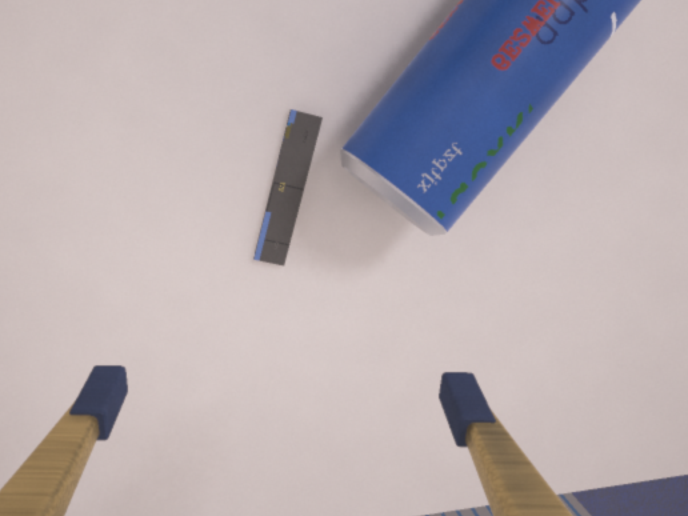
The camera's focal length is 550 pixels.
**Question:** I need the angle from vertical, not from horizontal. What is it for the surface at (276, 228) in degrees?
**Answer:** approx. 90°

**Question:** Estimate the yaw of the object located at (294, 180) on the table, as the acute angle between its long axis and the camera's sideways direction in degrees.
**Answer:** approx. 74°

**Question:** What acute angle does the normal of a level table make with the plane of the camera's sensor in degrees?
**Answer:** approx. 69°

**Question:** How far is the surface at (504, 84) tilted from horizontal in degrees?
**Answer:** approx. 5°

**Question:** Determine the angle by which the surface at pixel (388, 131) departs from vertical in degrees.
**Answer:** approx. 36°

